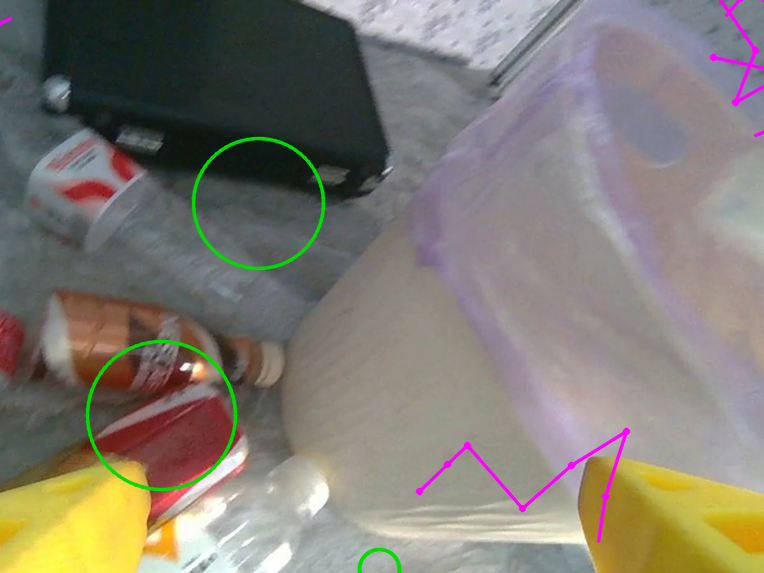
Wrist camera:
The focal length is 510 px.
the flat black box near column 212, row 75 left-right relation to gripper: left
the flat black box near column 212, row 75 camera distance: 419mm
